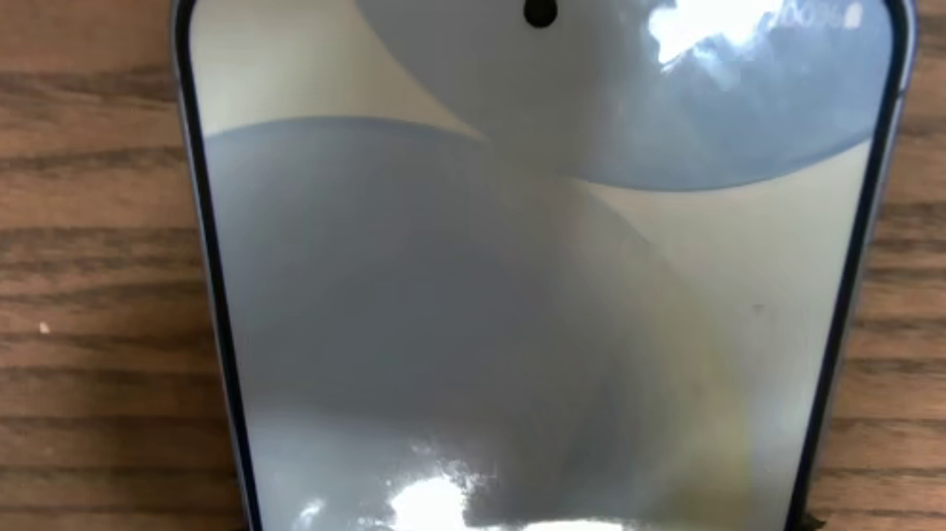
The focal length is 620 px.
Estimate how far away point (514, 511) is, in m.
0.082
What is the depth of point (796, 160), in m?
0.064
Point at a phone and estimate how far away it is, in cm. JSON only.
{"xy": [537, 191], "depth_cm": 6.6}
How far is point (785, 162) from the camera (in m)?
0.064
